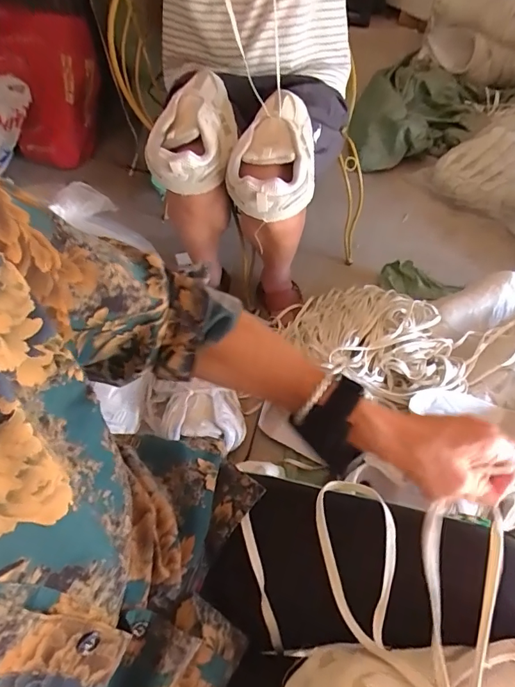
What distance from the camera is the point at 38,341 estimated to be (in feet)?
0.830

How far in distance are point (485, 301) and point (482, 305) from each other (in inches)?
0.64

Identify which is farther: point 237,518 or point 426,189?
point 426,189

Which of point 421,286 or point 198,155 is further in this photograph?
point 421,286

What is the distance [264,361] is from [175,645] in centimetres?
20.7

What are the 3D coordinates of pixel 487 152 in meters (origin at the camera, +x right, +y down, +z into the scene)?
(0.860, -0.714, 1.645)

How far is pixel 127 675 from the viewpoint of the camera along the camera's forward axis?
0.294 m

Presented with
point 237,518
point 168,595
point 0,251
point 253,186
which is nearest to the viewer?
point 0,251

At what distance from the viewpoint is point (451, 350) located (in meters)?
0.827

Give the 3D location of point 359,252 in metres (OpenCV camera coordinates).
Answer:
(0.388, -0.344, 1.674)

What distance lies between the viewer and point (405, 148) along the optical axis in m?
1.648

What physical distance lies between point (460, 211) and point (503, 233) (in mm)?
186

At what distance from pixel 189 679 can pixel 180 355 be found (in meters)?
0.236

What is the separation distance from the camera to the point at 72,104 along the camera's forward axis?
1.618m

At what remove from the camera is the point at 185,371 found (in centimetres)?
36.0

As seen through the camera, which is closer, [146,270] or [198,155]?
[146,270]

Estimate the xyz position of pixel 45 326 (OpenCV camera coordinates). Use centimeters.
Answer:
(-12.2, -1.0, 25.5)

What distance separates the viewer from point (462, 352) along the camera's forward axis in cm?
84.7

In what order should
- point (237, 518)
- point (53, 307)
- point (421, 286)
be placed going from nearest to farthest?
point (53, 307), point (237, 518), point (421, 286)

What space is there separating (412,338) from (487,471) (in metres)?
0.528

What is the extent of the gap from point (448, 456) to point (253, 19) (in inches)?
23.44

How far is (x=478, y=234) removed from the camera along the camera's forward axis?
145.8 cm

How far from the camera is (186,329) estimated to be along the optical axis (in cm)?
34.3
